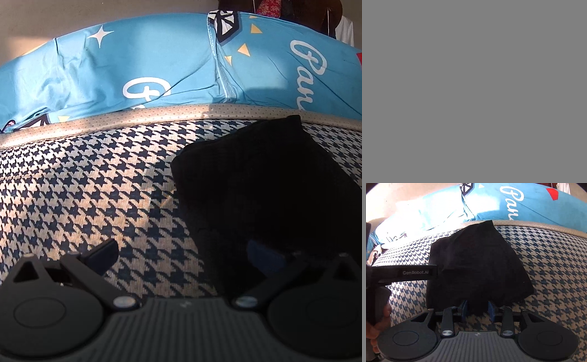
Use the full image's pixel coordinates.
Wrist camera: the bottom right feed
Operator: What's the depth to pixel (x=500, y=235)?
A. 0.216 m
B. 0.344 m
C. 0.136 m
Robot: A
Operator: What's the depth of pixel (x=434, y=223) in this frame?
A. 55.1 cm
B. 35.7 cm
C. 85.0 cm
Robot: B
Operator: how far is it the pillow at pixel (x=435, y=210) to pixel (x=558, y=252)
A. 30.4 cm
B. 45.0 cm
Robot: B
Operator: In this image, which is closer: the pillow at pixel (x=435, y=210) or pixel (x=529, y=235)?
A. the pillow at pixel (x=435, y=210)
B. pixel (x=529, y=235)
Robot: B
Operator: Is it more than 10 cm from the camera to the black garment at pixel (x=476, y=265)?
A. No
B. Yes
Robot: B
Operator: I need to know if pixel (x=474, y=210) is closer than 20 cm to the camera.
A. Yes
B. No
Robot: B
